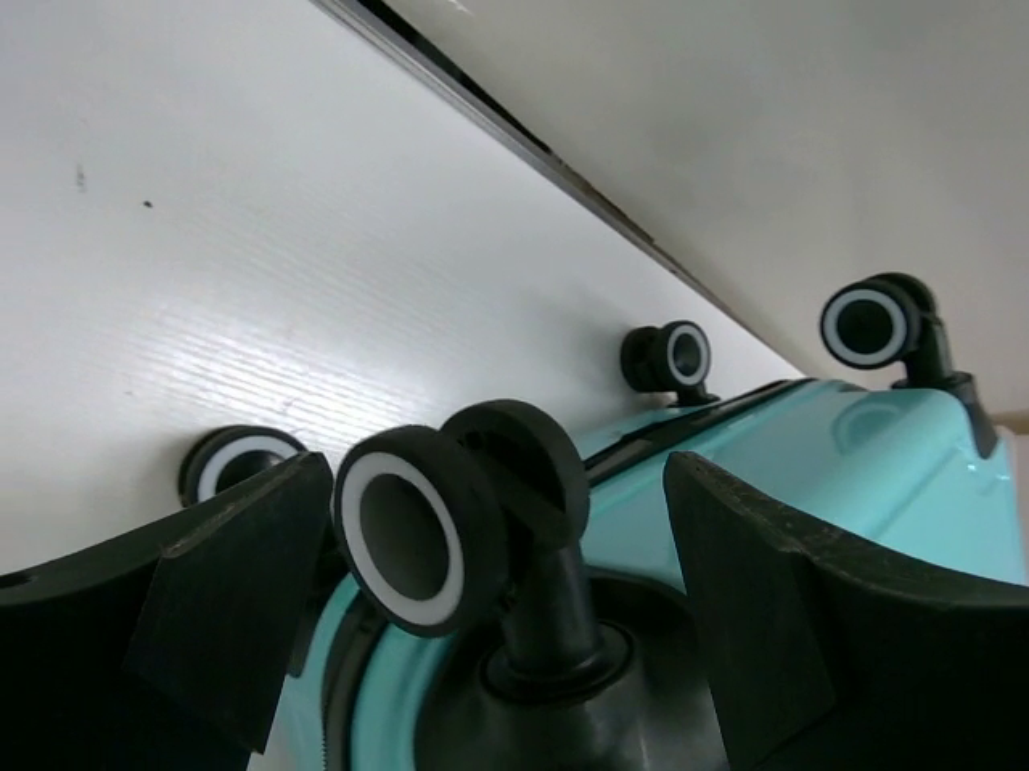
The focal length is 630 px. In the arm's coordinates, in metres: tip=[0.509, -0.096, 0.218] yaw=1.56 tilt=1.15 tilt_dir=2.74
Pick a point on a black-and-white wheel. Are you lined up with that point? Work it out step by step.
Black-and-white wheel: at (415, 509)
Spot straight below the gripper: (478, 463)
Error right in the image: about -0.011 m
Error up in the image: about -0.011 m
Image right, in the arm's axes = (cos(yaw), sin(yaw)) = (cos(1.56), sin(1.56)) = (0.011, 1.000)
Image up, in the arm's axes = (-sin(yaw), cos(yaw)) = (-1.000, 0.011)
Move = error right * image right + error up * image up = -0.011 * (0.011, 1.000) + (-0.011) * (-1.000, 0.011) = (0.011, -0.011) m
Target = tip + move = (0.509, -0.096) + (0.011, -0.011) = (0.520, -0.107) m
Distance to move = sqrt(0.011^2 + (-0.011)^2) = 0.016 m
Lined up (within 0.02 m)? 0.016 < 0.02, so yes
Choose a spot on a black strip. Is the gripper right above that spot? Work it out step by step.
Black strip: at (655, 437)
Spot straight below the gripper: (478, 463)
Error right in the image: about 0.166 m
Error up in the image: about 0.014 m
Image right, in the arm's axes = (cos(yaw), sin(yaw)) = (cos(1.56), sin(1.56)) = (0.011, 1.000)
Image up, in the arm's axes = (-sin(yaw), cos(yaw)) = (-1.000, 0.011)
Move = error right * image right + error up * image up = 0.166 * (0.011, 1.000) + 0.014 * (-1.000, 0.011) = (-0.012, 0.166) m
Target = tip + move = (0.509, -0.096) + (-0.012, 0.166) = (0.497, 0.070) m
Distance to move = sqrt((-0.012)^2 + 0.166^2) = 0.166 m
Lined up (within 0.02 m)? 0.166 >= 0.02, so no
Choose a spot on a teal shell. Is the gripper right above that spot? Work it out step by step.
Teal shell: at (885, 465)
Spot straight below the gripper: (478, 463)
Error right in the image: about 0.197 m
Error up in the image: about -0.001 m
Image right, in the arm's axes = (cos(yaw), sin(yaw)) = (cos(1.56), sin(1.56)) = (0.011, 1.000)
Image up, in the arm's axes = (-sin(yaw), cos(yaw)) = (-1.000, 0.011)
Move = error right * image right + error up * image up = 0.197 * (0.011, 1.000) + (-0.001) * (-1.000, 0.011) = (0.003, 0.197) m
Target = tip + move = (0.509, -0.096) + (0.003, 0.197) = (0.512, 0.101) m
Distance to move = sqrt(0.003^2 + 0.197^2) = 0.197 m
Lined up (within 0.02 m)? 0.197 >= 0.02, so no
